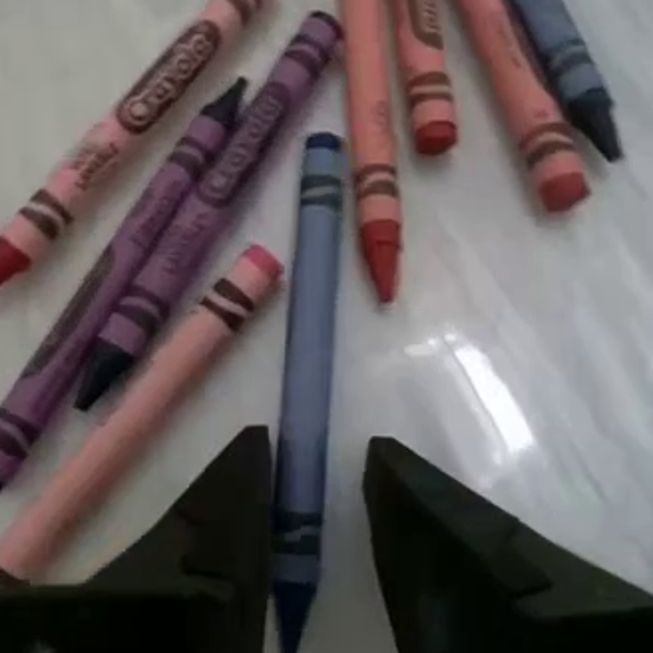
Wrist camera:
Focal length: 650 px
Putting the pink crayon at (130, 425) and the blue crayon at (309, 373) in a lunchbox without changing their sideways order in the image, on which side does the pink crayon at (130, 425) end up: right or left? left
A list of the two items meant to run from left to right was accidentally written right to left. Which item heads that mistaken list, the blue crayon at (309, 373) or the pink crayon at (130, 425)? the blue crayon
